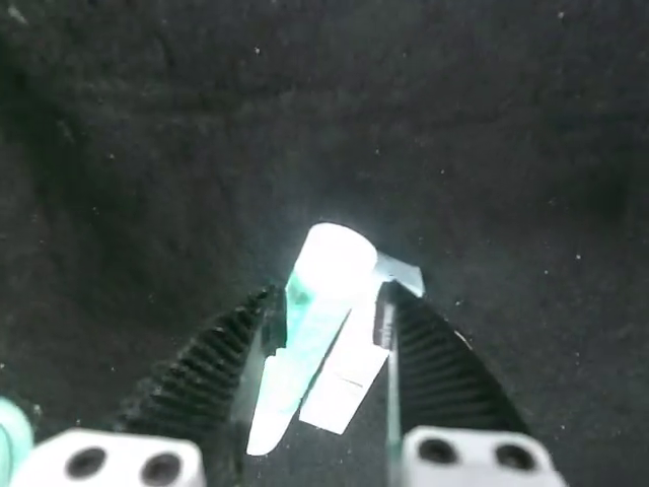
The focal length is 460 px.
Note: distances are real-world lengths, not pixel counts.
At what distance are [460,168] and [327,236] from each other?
0.131ft

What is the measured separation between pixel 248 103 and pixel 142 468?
8.3cm

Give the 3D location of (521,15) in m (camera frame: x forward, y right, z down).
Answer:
(0.104, 0.046, -0.050)

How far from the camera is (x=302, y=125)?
0.388ft

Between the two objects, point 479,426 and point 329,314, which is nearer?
point 479,426

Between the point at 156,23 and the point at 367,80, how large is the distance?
5.1 centimetres

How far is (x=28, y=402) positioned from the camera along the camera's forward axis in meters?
0.17

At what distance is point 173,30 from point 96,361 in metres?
0.12

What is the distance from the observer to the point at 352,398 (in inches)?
5.80

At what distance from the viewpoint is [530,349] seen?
14.9cm

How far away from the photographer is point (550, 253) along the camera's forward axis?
0.433 feet

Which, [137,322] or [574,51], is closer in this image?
[574,51]

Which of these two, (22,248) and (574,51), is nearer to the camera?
(574,51)

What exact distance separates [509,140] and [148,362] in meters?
0.14

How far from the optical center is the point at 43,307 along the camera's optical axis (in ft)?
0.50

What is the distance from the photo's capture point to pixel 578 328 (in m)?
0.14

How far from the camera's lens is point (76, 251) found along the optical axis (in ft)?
0.46

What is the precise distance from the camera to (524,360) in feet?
0.50

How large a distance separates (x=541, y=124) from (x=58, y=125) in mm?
124

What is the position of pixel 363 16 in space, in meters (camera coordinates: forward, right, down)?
(0.105, 0.010, -0.050)

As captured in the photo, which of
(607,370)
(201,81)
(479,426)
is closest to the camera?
(479,426)

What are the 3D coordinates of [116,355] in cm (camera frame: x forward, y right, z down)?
(16.1, -7.0, 4.1)

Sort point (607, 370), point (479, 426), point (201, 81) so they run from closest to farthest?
point (479, 426) < point (201, 81) < point (607, 370)
